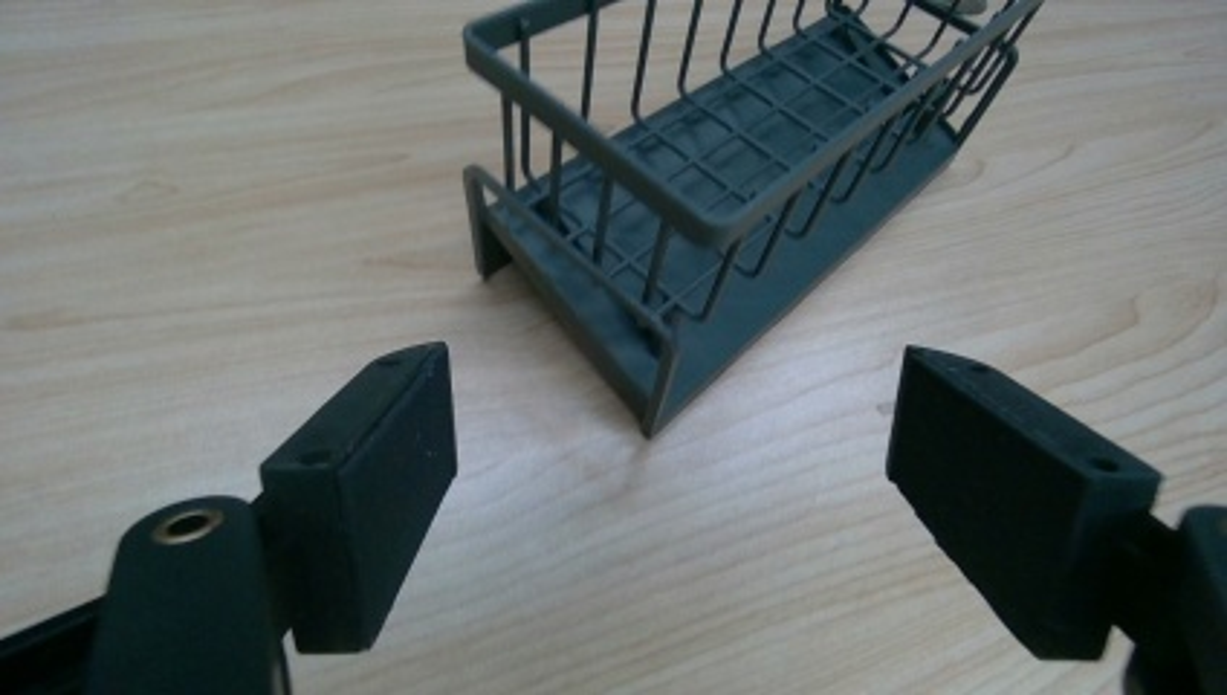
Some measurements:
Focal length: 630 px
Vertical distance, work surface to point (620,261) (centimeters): 3.7
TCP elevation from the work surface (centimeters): 10.3
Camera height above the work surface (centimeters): 20.1
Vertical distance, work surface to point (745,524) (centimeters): 0.0
